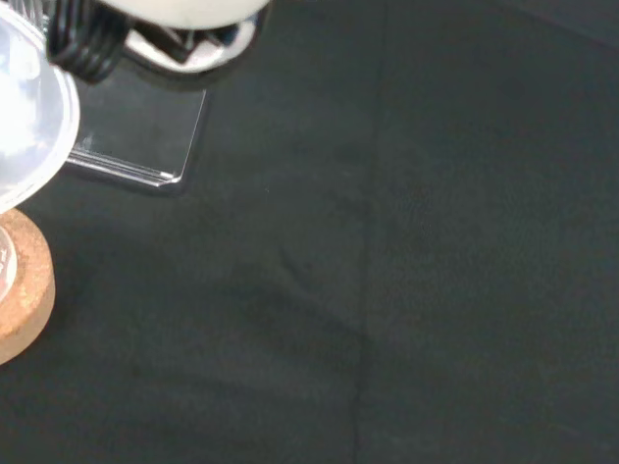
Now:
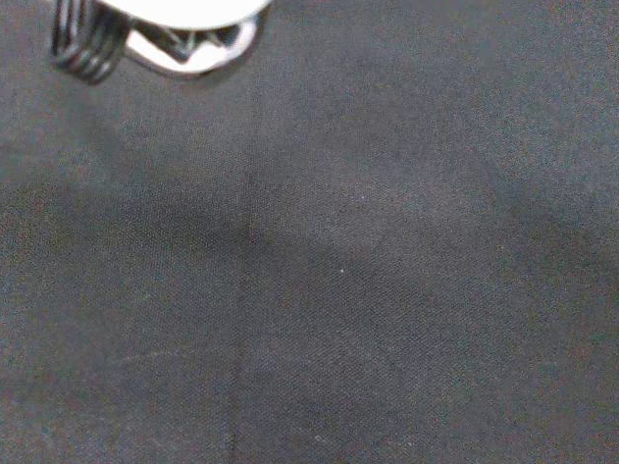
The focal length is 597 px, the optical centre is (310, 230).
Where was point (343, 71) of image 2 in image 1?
[414, 234]
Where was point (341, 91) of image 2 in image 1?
[413, 246]
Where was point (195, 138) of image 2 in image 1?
[338, 264]
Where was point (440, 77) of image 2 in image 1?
[465, 245]
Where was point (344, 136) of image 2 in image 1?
[414, 274]
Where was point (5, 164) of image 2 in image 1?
[245, 266]
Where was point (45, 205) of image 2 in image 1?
[266, 293]
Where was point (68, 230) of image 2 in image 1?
[278, 308]
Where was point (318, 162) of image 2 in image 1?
[400, 287]
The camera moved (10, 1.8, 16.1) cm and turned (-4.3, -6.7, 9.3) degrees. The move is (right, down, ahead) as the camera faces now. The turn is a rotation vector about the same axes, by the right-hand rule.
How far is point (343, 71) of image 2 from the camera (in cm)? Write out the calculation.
Match in image 1: (414, 234)
Lens distortion: small
Without the rotation = (414, 234) rotated by (4.3, 6.7, -9.3) degrees = (484, 166)
Disparity in x = 484 - 343 = 141 px
Pixels from centre = 484 - 310 = 174 px
Depth = (focal length * move right - pixels from centre * move ahead) / disparity = (597 * 10 - 174 * 16.1) / 141 = (5970 - 2801.4) / 141 = 3168.6 / 141 = 22.5 cm
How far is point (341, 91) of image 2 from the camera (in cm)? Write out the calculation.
Match in image 1: (413, 246)
Lens distortion: small
Without the rotation = (413, 246) rotated by (4.3, 6.7, -9.3) degrees = (484, 178)
Disparity in x = 484 - 341 = 143 px
Pixels from centre = 484 - 310 = 174 px
Depth = (focal length * move right - pixels from centre * move ahead) / disparity = (597 * 10 - 174 * 16.1) / 143 = (5970 - 2801.4) / 143 = 3168.6 / 143 = 22.2 cm
